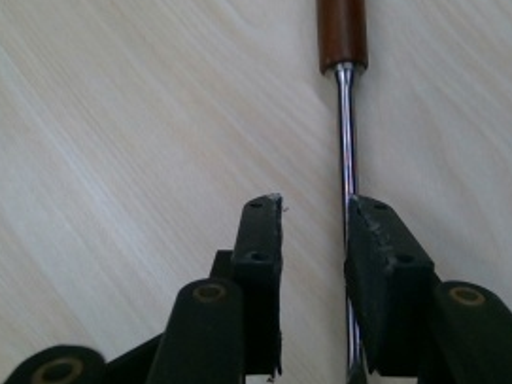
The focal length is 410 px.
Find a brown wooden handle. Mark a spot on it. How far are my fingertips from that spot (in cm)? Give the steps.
Where the fingertips would meet: pixel (305, 228), depth ~ 11.2 cm
Brown wooden handle: pixel (342, 48), depth ~ 14.1 cm
Ahead = object depth - fingertip depth = 14.1 - 11.2 = 2.9 cm
Right of the fingertips ~ 1.5 cm
Down from the fingertips ~ -6.0 cm
Distance = sqrt(ahead**2 + right**2 + down**2) = sqrt(2.9**2 + 1.5**2 + (-6.0)**2) = 6.8 cm
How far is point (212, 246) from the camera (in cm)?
15.4
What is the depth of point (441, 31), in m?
0.155
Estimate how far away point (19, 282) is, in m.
0.158
